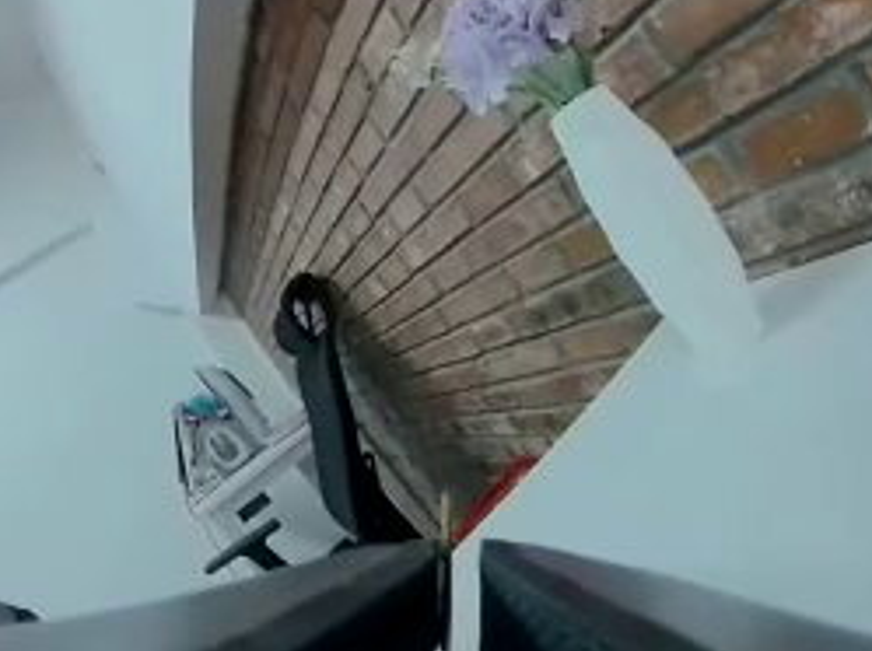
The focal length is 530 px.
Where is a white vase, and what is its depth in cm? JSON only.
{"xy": [646, 204], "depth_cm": 35.0}
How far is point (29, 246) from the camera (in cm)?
226.7
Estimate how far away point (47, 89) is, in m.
2.502
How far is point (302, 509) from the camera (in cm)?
209.4
